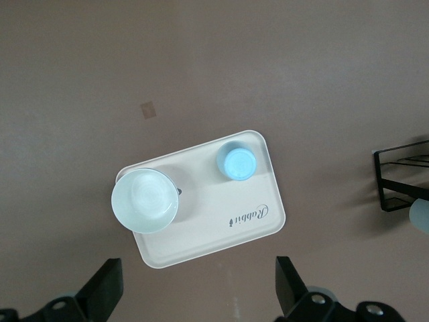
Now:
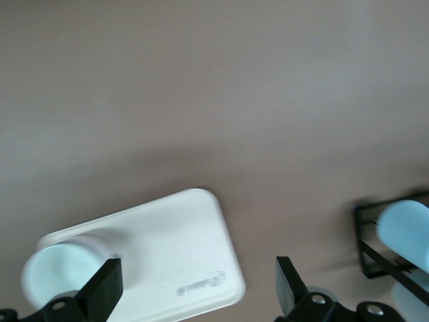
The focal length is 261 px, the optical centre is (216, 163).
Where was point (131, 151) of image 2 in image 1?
[197, 98]
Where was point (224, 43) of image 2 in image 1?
[276, 13]
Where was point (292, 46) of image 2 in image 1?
[329, 18]
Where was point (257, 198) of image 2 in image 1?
[297, 142]
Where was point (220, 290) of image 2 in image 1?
[264, 221]
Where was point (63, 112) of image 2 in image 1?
[141, 64]
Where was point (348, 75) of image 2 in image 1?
[372, 43]
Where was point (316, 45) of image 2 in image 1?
[347, 17]
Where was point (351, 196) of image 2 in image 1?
[373, 142]
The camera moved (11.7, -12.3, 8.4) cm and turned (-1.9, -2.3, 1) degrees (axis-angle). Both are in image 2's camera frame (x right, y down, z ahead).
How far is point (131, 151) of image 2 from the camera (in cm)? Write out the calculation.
Same point in image 1: (197, 98)
Lens distortion: small
Without the rotation = (197, 98) rotated by (1.9, 2.3, -1) degrees = (206, 89)
Parallax in x = 206 − 131 = 75 px
Pixels from centre = 206 − 216 = -10 px
Depth = (focal length × move right − pixels from centre × move ahead) ÷ parallax = (261 × 11.7 − (-10) × 8.4) ÷ 75 = (3053.7 − (-84)) ÷ 75 = 3137.7 ÷ 75 = 41.8 cm
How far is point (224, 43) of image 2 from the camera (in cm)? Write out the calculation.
Same point in image 1: (276, 13)
Lens distortion: small
Without the rotation = (276, 13) rotated by (1.9, 2.3, -1) degrees = (286, -1)
Parallax in x = 286 − 224 = 62 px
Pixels from centre = 286 − 216 = 70 px
Depth = (focal length × move right − pixels from centre × move ahead) ÷ parallax = (261 × 11.7 − 70 × 8.4) ÷ 62 = (3053.7 − 588) ÷ 62 = 2465.7 ÷ 62 = 39.8 cm
